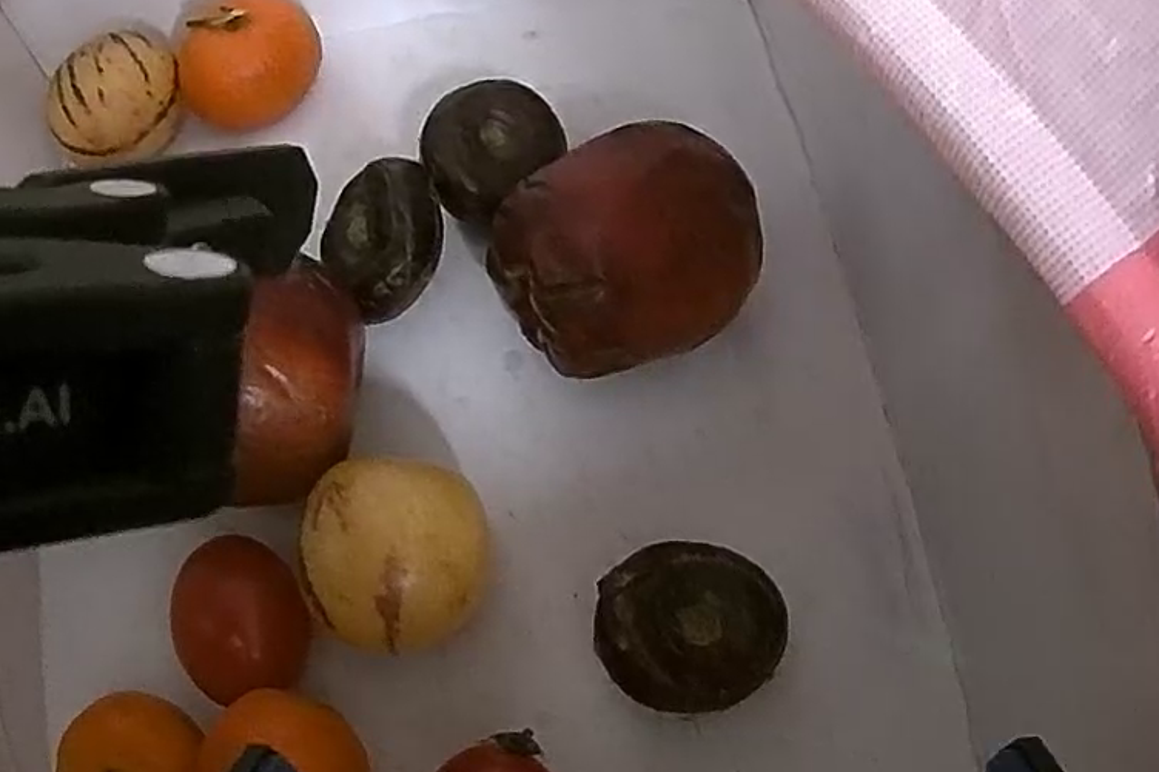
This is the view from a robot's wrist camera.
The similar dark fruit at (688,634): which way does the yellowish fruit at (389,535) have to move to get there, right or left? Right
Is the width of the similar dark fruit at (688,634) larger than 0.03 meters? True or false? True
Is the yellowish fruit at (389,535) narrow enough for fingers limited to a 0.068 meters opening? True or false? True
